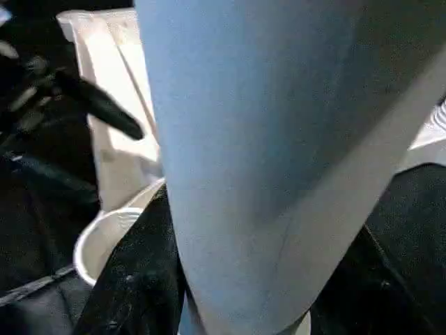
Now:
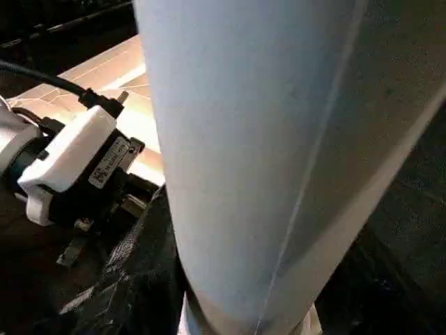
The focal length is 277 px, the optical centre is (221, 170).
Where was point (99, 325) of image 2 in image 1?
on the gripper
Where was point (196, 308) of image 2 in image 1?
on the gripper
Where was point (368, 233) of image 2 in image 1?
on the gripper
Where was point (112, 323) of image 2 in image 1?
on the gripper
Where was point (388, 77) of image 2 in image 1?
on the gripper
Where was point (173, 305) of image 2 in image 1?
on the gripper
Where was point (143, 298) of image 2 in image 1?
on the gripper
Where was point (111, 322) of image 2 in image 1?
on the gripper
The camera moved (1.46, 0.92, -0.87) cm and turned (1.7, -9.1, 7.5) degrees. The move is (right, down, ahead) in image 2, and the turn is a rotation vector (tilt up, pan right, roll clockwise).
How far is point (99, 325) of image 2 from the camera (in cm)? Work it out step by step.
In image 1: it moves with the camera, so can't triangulate
Estimated depth ≈ 5.4 cm
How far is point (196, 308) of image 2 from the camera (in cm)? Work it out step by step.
In image 1: it moves with the camera, so can't triangulate
Estimated depth ≈ 8.3 cm
